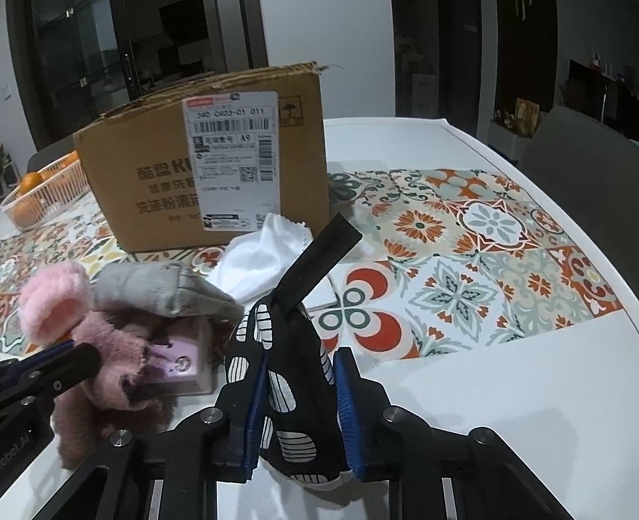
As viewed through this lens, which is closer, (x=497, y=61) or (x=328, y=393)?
(x=328, y=393)

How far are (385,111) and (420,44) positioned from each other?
7.787ft

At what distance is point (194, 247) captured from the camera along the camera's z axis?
0.289m

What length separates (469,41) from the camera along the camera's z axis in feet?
6.705

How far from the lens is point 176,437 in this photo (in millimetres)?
61

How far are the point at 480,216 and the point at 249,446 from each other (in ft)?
1.068

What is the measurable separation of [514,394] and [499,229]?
0.189 m

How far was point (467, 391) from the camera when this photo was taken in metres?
0.159

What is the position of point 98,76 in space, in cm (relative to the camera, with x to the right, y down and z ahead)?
(-119.8, -105.3, 113.7)

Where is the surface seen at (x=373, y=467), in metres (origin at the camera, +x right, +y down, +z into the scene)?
(0.014, 0.049, 0.060)

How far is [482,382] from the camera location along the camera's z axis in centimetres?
16.3

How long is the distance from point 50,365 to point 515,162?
251.6 cm

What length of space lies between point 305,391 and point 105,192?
0.878 ft

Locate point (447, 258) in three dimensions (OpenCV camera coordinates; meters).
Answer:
(0.113, -0.002, 0.254)

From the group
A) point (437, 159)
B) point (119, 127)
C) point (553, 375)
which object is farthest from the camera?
point (437, 159)

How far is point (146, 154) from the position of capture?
21.5 cm

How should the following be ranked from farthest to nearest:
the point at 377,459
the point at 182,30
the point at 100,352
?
the point at 182,30 → the point at 100,352 → the point at 377,459

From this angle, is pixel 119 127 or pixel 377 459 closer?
pixel 377 459

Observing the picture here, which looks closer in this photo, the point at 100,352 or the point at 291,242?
the point at 100,352

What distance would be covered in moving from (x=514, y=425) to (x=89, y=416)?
25.6cm

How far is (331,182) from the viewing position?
0.375 m

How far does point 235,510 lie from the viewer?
0.114m

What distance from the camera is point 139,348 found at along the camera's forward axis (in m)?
0.135
